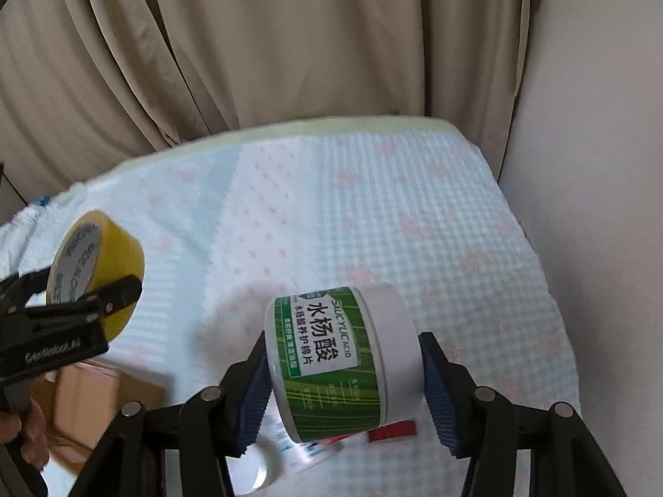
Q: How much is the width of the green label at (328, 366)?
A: 3.2 centimetres.
